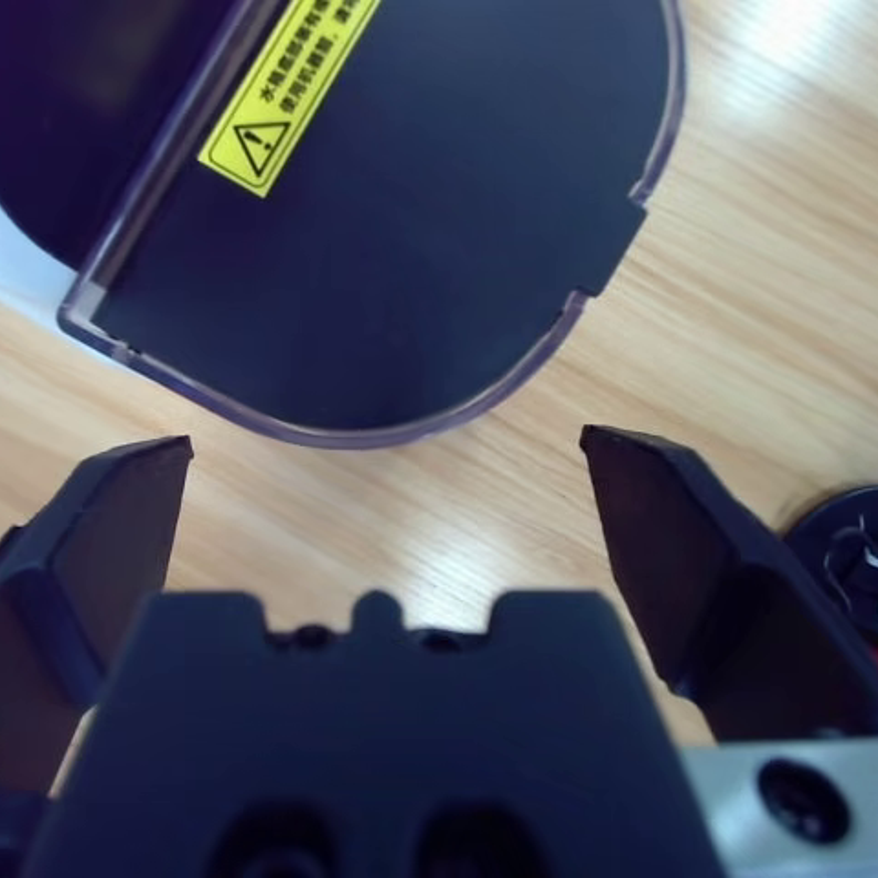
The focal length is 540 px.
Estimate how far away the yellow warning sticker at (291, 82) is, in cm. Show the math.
True size ~ 1.2 cm
Edges: (257, 62), (322, 100)
Apparent size = sqrt((322 - 257)**2 + (100 - 62)**2) = 75 px
Depth = focal length * true size / apparent size = 540 * 1.2 / 75 = 8.6 cm
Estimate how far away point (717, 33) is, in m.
0.24
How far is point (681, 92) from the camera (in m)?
0.08
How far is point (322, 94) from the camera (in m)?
0.08
